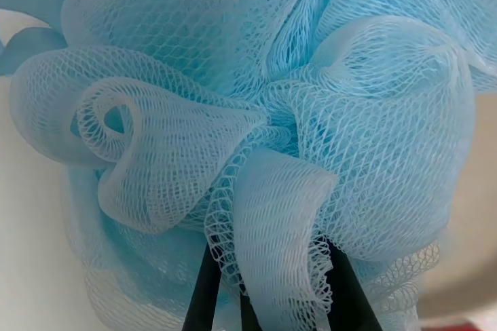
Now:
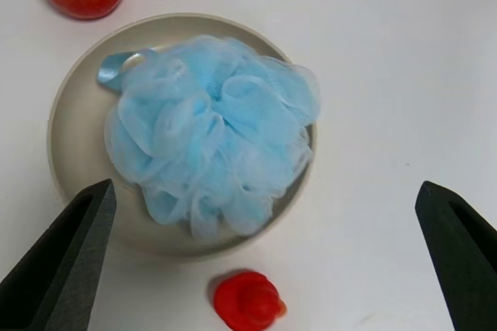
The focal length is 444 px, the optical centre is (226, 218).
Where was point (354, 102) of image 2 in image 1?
out of view
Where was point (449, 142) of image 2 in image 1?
out of view
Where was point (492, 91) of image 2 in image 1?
out of view
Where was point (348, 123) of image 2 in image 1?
out of view
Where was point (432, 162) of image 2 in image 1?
out of view
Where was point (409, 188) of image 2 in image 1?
out of view
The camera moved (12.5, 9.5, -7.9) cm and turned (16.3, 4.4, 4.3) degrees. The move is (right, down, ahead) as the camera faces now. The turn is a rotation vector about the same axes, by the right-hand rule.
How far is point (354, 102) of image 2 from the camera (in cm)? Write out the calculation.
Same point in image 1: out of view, so can't triangulate
Estimated depth: about 40.2 cm
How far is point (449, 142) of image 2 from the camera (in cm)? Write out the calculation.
Same point in image 1: out of view, so can't triangulate
Estimated depth: about 39.4 cm
